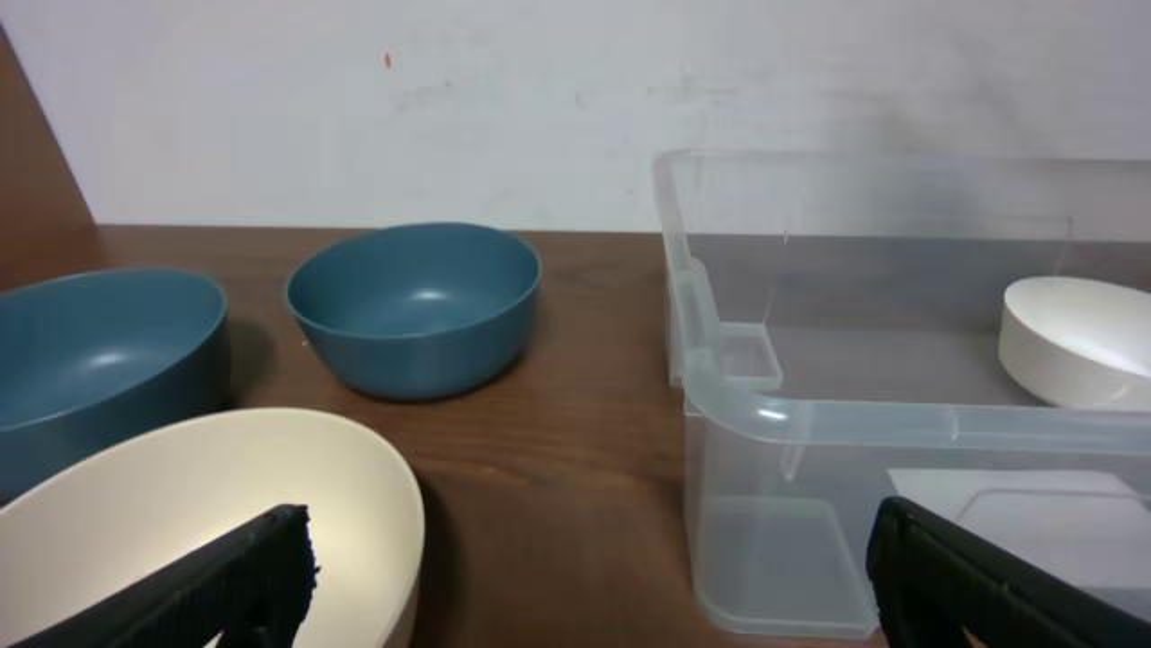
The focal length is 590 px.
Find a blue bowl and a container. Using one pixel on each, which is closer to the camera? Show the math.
Blue bowl: pixel (414, 296), depth ≈ 46.9 cm
Container: pixel (849, 260), depth ≈ 41.0 cm
Comparison: 41.0 < 46.9
Closer to the camera: container
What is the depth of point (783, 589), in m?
0.226
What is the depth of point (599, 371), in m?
0.403
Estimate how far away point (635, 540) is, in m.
0.286
